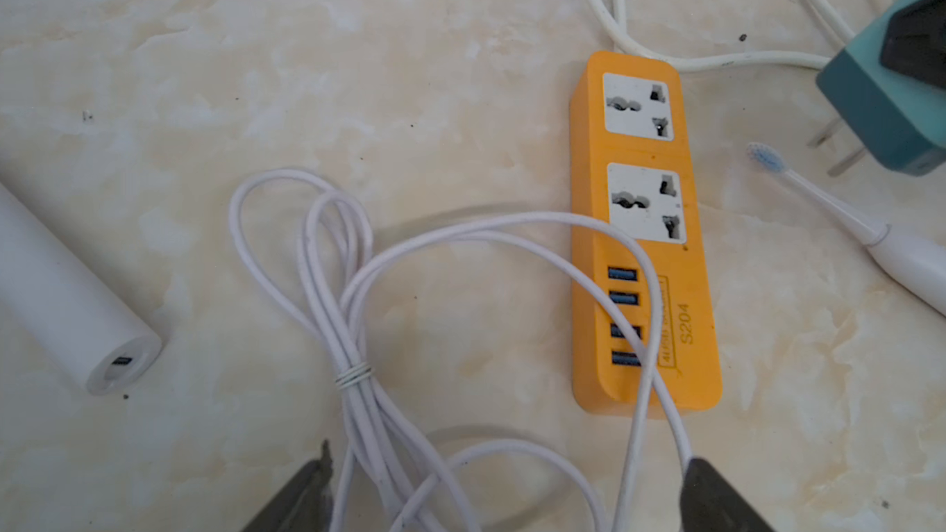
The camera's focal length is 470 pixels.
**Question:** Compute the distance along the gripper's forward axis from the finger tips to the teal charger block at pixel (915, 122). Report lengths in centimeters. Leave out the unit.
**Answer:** 5.7

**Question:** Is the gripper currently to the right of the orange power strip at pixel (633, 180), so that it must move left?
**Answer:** No

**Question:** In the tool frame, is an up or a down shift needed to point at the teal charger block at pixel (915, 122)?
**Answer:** up

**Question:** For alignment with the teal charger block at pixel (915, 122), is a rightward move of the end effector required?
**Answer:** Yes

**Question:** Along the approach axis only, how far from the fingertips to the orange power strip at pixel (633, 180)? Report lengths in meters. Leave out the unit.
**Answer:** 0.128

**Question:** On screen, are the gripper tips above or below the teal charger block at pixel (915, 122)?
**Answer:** Below

